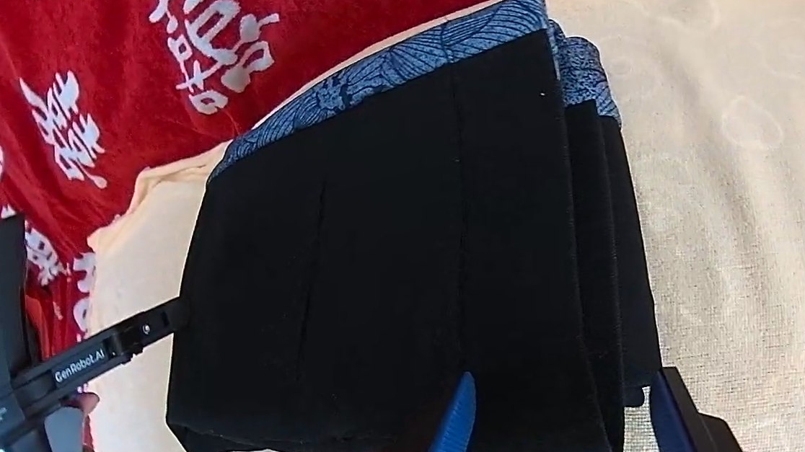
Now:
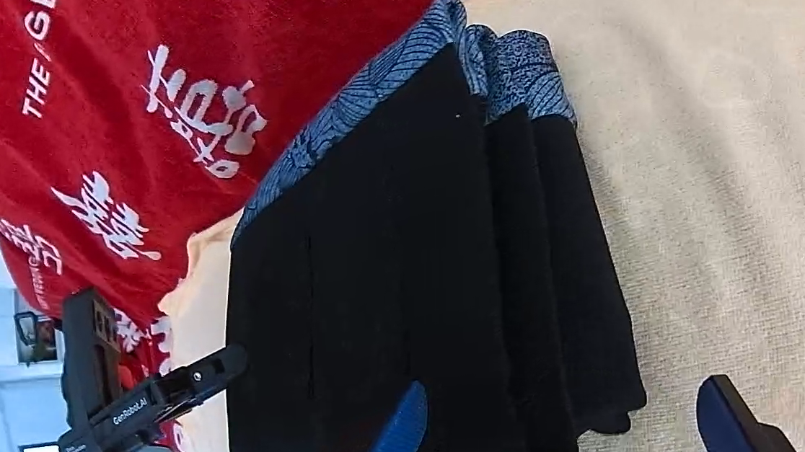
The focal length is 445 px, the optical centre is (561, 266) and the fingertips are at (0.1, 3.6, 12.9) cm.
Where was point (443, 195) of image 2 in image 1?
[518, 161]
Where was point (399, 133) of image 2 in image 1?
[471, 96]
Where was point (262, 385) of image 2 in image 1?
[224, 343]
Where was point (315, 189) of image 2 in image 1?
[343, 134]
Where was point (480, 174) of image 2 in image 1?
[561, 150]
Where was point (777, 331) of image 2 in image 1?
[771, 333]
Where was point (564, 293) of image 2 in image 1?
[617, 269]
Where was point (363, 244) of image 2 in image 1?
[406, 194]
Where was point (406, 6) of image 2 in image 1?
out of view
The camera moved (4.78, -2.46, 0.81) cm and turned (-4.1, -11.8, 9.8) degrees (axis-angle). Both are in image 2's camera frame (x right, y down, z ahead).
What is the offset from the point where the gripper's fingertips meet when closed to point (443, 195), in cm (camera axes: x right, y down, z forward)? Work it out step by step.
Match in image 1: (518, 161)
Lens distortion: small
Without the rotation = (518, 161) rotated by (4.1, 11.8, -9.8) degrees = (589, 128)
Parallax in x = 589 - 443 = 146 px
Pixels from centre = 589 - 561 = 28 px
Depth = (focal length × move right - pixels from centre × move ahead) / parallax = (445 × 4.78 - 28 × 0.81) / 146 = (2127.1 - 22.68) / 146 = 2104.42 / 146 = 14.4 cm
Right of the camera ≈ -4.0 cm
Down from the camera ≈ -2.4 cm
From the fingertips = (right, down, depth) - fingertips = (-4.0, -2.4, 14.4) - (0.1, 3.6, 12.9) = (-4.1, -6.0, 1.5) cm
If I closed now, would that point be between the fingertips? no
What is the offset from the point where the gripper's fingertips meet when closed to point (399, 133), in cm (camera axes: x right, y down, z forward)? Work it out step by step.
Match in image 1: (471, 96)
Lens distortion: noticeable, but triangulation still works here
Without the rotation = (471, 96) rotated by (4.1, 11.8, -9.8) degrees = (532, 74)
Parallax in x = 532 - 399 = 133 px
Pixels from centre = 532 - 561 = -29 px
Depth = (focal length × move right - pixels from centre × move ahead) / parallax = (445 × 4.78 - (-29) × 0.81) / 133 = (2127.1 - (-23.49)) / 133 = 2150.59 / 133 = 16.2 cm
Right of the camera ≈ -6.4 cm
Down from the camera ≈ -5.3 cm
From the fingertips = (right, down, depth) - fingertips = (-6.4, -5.3, 16.2) - (0.1, 3.6, 12.9) = (-6.5, -8.9, 3.3) cm
If I closed now, would that point be between the fingertips? no
